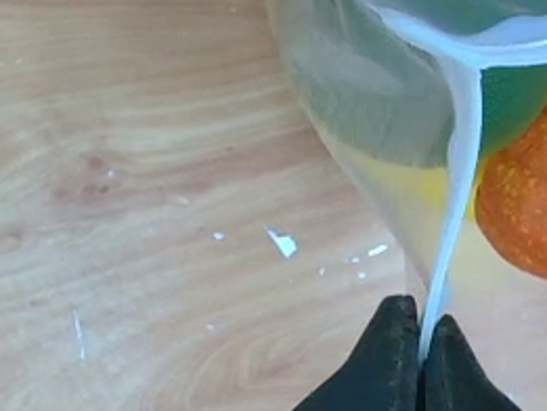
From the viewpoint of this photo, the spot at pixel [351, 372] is 10.8 centimeters away.
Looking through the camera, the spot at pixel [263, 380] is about 37.0 centimeters away.
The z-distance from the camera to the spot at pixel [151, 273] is 36.3 centimeters.
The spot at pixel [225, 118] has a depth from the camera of 36.0 centimeters.
